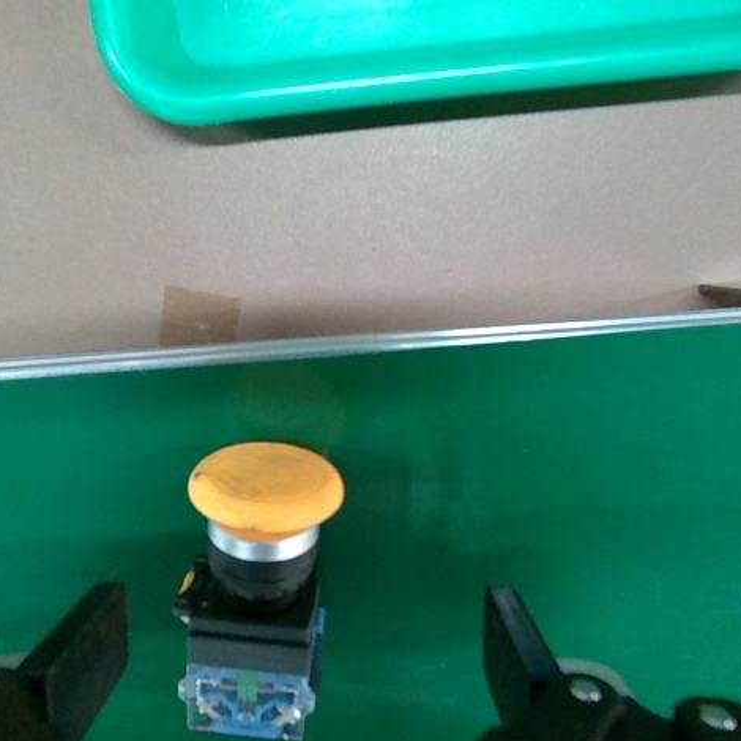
Q: How far sideways must you move the gripper to be aligned with the yellow button located at 264,489?
A: Left by 11 millimetres
Q: how far is the yellow button located at 264,489 off the gripper line vertically in the hand cam
A: Up by 34 millimetres
